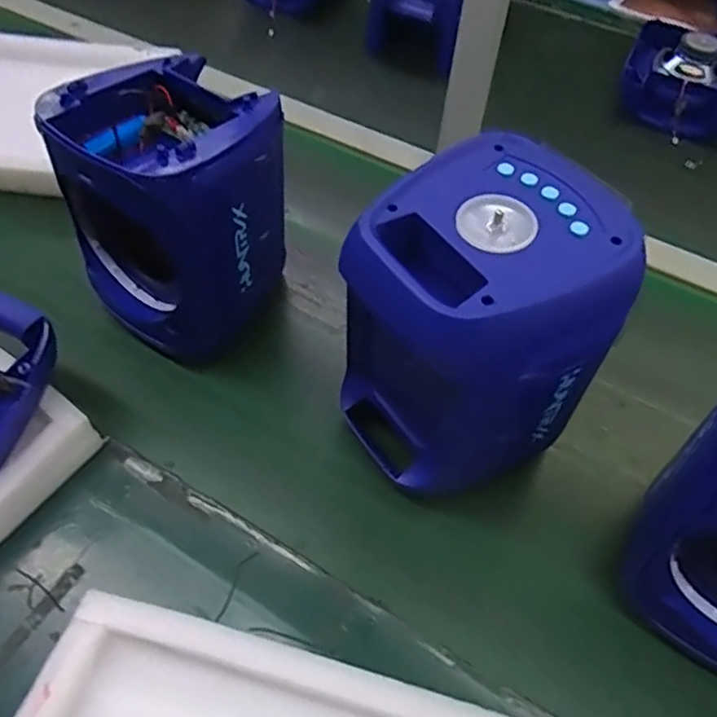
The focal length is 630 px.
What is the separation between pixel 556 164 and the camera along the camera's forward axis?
17.27 inches

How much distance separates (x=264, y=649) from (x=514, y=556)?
0.774ft

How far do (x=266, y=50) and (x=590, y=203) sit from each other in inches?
31.87

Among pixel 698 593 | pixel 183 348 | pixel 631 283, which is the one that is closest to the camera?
pixel 631 283

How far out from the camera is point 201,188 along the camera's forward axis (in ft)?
1.581

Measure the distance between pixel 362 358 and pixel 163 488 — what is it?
20.2cm

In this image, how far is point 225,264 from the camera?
550 millimetres

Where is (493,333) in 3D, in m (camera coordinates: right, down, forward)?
(0.080, -0.015, 0.373)

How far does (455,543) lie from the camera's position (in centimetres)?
56.0

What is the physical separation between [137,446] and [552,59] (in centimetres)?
103.8

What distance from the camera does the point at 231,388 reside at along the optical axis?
0.618 metres

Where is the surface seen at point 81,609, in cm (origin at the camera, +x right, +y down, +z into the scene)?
(-19.0, 17.2, 43.2)

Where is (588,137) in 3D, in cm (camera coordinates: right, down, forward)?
(36.9, -35.4, 100.7)

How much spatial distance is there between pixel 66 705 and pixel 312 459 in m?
0.262

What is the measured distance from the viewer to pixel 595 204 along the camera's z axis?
0.416 metres

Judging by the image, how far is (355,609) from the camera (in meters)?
0.487

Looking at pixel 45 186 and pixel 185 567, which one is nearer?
pixel 185 567

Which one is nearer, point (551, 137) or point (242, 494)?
point (242, 494)

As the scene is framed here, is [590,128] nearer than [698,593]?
No

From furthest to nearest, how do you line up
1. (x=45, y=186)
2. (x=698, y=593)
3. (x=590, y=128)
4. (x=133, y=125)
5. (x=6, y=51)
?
1. (x=590, y=128)
2. (x=6, y=51)
3. (x=45, y=186)
4. (x=133, y=125)
5. (x=698, y=593)

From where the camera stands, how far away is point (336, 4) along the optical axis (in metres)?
1.151

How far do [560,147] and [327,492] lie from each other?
70.2 centimetres

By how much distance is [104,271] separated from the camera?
62.6 cm
